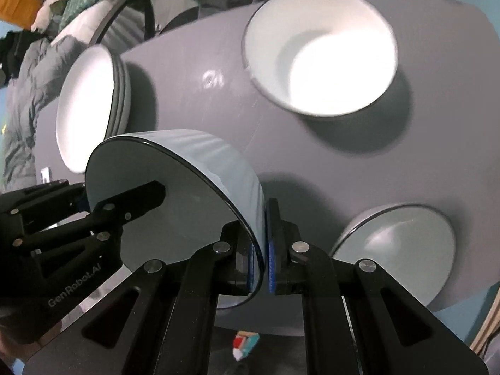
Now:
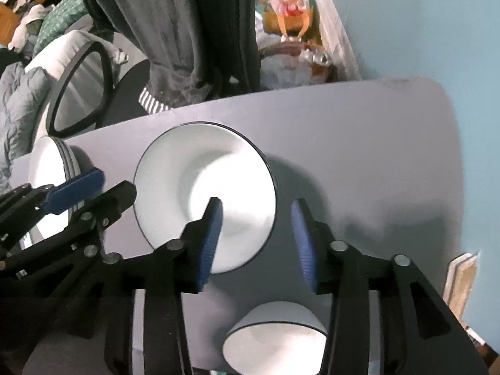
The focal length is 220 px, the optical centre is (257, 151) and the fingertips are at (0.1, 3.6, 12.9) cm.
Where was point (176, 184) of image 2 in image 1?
[275, 62]
